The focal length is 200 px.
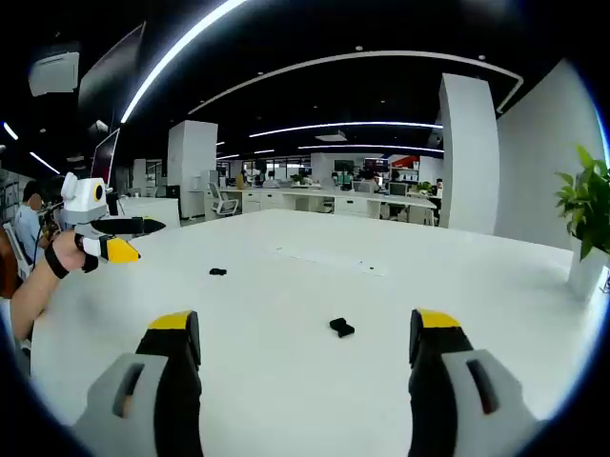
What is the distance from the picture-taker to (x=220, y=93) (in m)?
2.782

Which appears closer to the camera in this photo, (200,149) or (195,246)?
(195,246)

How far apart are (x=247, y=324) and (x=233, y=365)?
67 mm

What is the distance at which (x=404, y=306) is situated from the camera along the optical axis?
0.871 ft

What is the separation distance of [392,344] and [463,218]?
2155mm

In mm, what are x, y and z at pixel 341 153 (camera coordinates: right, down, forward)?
(928, -1823, 4614)

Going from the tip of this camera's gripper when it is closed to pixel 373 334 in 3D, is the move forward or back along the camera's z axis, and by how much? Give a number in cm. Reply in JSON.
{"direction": "forward", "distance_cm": 8.6}

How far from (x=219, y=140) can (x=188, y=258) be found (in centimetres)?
532.5

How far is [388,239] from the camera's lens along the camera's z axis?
0.603 meters

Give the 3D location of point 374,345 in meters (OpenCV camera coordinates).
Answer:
(0.082, 0.136, 0.197)

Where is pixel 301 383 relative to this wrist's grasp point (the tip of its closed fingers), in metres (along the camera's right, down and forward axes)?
(-0.013, 0.092, 0.023)

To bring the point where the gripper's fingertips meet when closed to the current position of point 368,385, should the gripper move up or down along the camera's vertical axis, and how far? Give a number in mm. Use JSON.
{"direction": "down", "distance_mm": 96}

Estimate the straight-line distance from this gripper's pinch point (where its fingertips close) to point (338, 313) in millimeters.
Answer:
147

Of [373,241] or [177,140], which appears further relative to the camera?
[177,140]

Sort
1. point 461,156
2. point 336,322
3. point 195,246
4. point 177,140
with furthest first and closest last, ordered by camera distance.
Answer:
point 177,140
point 461,156
point 195,246
point 336,322

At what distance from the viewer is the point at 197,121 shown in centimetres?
367.7

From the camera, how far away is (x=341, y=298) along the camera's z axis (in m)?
0.295

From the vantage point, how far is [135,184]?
13.551ft

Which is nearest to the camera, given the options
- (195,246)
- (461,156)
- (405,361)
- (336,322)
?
(405,361)

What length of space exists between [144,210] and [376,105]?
404.7 centimetres

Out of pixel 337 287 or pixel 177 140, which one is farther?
pixel 177 140

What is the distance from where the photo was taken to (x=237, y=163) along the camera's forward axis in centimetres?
467.9

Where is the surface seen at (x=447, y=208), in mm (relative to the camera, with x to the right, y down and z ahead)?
(1616, -233, 1844)

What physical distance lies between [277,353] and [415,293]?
0.803 ft

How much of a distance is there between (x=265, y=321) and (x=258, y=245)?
0.999 ft

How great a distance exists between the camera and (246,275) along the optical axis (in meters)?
0.354

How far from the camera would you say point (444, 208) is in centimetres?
196.6
